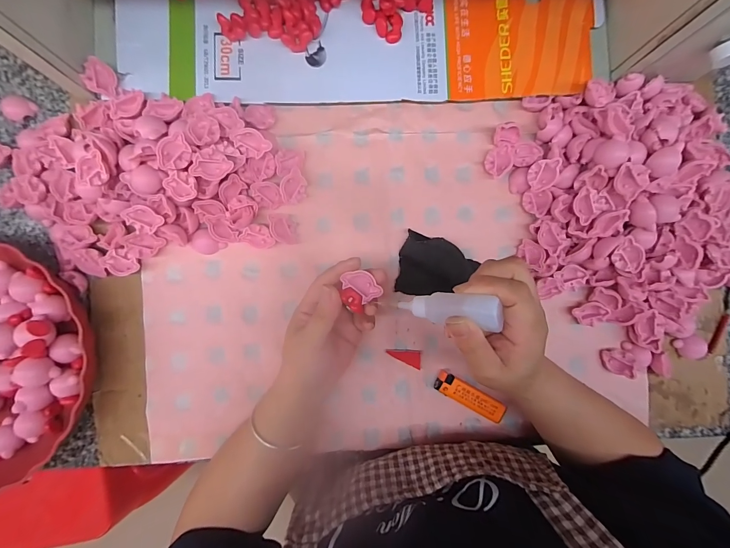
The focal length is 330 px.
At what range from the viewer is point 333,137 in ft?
1.18

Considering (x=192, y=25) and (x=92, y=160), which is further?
(x=192, y=25)

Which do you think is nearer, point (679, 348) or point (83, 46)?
point (83, 46)

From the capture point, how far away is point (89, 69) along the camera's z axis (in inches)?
12.47

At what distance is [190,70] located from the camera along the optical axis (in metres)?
0.34

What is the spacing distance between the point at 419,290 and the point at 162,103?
32.2 centimetres

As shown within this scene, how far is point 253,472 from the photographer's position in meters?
0.30

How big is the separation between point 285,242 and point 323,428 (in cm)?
19.7

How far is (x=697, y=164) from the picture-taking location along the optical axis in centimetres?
31.4

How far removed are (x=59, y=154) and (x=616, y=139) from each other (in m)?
0.55

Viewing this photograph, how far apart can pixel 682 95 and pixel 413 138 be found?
11.45 inches

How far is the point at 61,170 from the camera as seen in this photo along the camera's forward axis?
13.14 inches

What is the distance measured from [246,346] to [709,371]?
0.52 meters

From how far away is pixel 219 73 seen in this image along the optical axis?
1.119 ft

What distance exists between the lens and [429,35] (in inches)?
13.92

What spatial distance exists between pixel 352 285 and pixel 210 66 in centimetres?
27.5

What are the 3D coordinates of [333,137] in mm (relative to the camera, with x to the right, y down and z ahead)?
(-34, -148, 360)

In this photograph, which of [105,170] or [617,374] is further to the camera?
[617,374]

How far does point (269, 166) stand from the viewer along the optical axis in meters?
0.34

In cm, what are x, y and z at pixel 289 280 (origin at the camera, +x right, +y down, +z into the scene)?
(-8.2, 0.7, 35.9)

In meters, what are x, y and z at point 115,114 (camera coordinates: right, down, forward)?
(-0.242, -0.155, 0.321)
